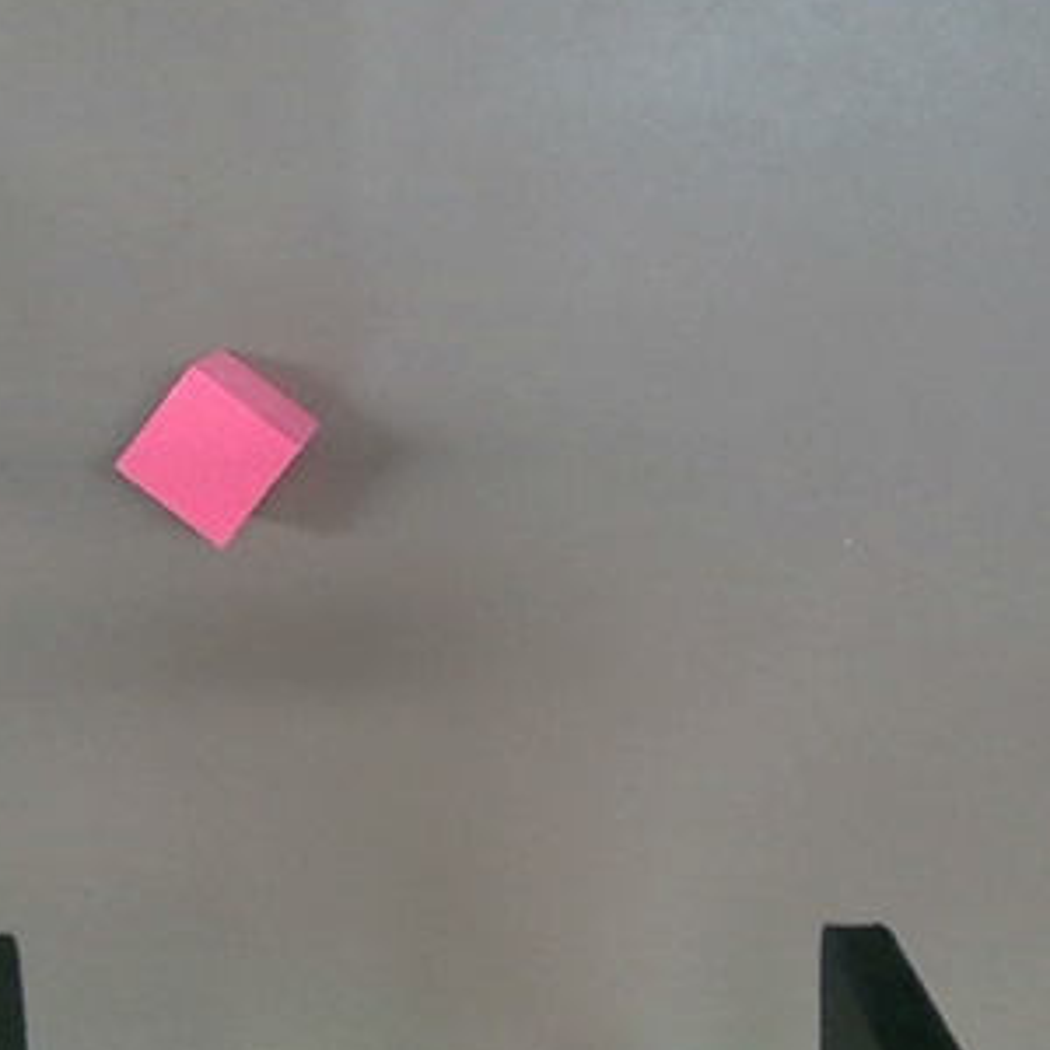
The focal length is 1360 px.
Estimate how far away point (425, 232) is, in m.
0.64
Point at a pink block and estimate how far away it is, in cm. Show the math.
Pixel: (218, 439)
Endpoints: (169, 506), (266, 382)
Apparent size = sqrt((266 - 169)**2 + (506 - 382)**2) = 157 px
True size ~ 7.2 cm
Depth = focal length * true size / apparent size = 1360 * 7.2 / 157 = 62.4 cm
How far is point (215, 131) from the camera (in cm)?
63.1
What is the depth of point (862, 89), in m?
0.62
